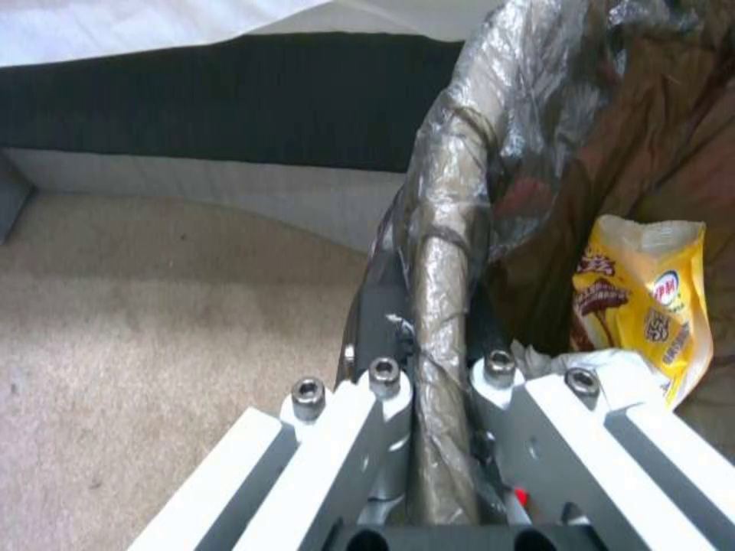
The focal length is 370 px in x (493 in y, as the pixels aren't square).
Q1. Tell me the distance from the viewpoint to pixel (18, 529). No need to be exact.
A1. Approximately 0.42 m

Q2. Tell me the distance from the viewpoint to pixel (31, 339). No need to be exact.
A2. Approximately 0.52 m

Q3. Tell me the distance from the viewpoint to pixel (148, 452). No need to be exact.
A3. Approximately 0.46 m

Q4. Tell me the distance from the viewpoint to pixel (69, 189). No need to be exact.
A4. Approximately 0.64 m

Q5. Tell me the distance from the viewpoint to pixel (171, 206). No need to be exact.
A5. Approximately 0.64 m

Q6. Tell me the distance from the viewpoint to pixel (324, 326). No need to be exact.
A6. Approximately 0.55 m

